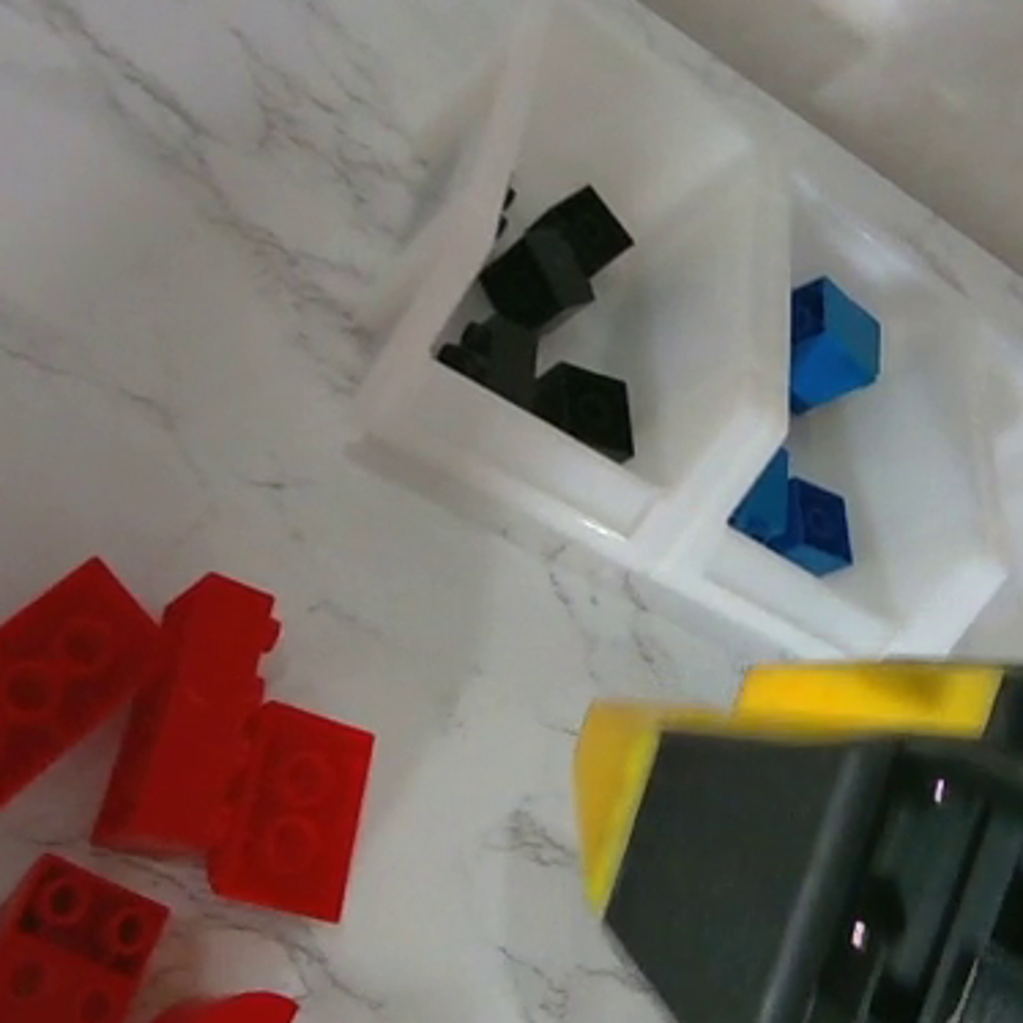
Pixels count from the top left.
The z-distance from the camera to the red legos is 0.248 metres.
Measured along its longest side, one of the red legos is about 0.065 metres.
